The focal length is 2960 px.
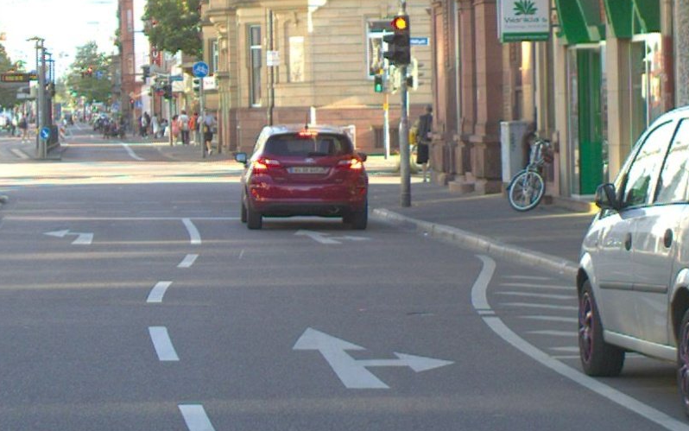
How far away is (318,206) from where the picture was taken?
41.4 meters

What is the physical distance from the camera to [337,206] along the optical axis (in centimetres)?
4137

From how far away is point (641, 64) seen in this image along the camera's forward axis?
4001 centimetres

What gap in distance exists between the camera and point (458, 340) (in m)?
20.1

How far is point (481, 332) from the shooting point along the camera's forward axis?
2090 cm

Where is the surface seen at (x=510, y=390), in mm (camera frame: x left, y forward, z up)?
(-924, 16610, -974)

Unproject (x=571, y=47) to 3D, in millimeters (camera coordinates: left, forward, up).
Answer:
(-3564, 46871, 2640)

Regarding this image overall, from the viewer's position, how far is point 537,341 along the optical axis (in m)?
20.0

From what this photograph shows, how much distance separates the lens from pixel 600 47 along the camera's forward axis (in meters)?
44.2

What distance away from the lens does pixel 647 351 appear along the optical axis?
17328 mm

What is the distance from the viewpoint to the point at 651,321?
16.6 meters
